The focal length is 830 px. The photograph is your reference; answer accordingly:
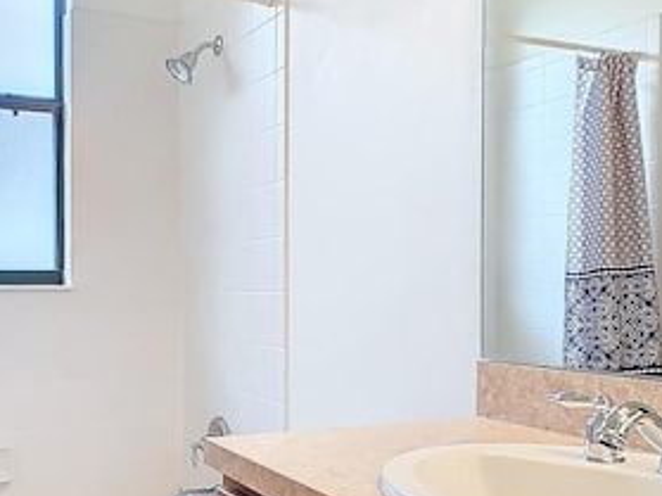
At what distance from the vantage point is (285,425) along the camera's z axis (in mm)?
2137

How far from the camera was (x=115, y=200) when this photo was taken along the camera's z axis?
2.72m

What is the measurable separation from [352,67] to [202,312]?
108cm

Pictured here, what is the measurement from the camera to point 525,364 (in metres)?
1.42

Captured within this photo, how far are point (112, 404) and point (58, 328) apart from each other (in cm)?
31

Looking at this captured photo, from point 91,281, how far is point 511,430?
172cm

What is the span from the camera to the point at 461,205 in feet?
5.19

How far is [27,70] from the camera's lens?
2684 mm

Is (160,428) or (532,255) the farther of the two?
(160,428)

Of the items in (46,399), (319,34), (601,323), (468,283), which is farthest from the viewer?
(46,399)

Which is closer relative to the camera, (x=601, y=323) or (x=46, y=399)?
(x=601, y=323)

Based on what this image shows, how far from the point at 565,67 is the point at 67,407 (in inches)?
74.8

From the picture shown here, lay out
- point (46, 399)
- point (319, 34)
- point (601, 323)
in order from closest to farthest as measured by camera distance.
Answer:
point (601, 323) → point (319, 34) → point (46, 399)

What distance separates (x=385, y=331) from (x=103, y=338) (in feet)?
4.12

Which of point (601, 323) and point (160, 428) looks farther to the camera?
point (160, 428)

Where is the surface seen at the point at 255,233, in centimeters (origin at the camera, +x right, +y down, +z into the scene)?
(-22, -4, 233)

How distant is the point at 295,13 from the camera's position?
2154 mm

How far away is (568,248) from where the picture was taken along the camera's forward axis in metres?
1.40

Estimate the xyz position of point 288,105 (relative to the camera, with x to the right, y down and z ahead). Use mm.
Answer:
(-116, -367, 2179)

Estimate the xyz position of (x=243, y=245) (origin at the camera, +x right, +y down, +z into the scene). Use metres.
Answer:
(-0.26, 0.00, 2.40)

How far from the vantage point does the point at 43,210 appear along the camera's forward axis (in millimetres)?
2670

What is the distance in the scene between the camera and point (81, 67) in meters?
2.68

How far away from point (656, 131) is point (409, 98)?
1.85 feet
